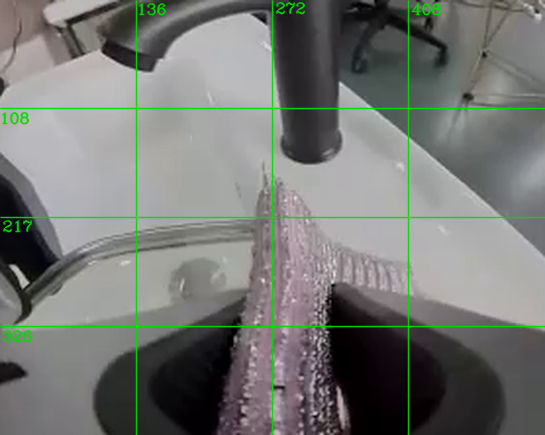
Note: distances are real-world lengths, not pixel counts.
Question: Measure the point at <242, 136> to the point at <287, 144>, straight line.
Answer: 4.8 centimetres.

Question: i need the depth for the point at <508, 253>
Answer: 13.4 centimetres.

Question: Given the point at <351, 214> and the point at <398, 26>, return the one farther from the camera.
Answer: The point at <398, 26>.

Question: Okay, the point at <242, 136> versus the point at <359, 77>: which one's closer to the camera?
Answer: The point at <242, 136>.

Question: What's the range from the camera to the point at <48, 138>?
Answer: 34.9 centimetres.

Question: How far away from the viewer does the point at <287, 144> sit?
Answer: 20.1 centimetres.

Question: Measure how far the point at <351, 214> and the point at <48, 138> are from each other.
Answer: 40.6 centimetres.

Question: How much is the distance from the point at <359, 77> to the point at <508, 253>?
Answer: 106.8 centimetres.

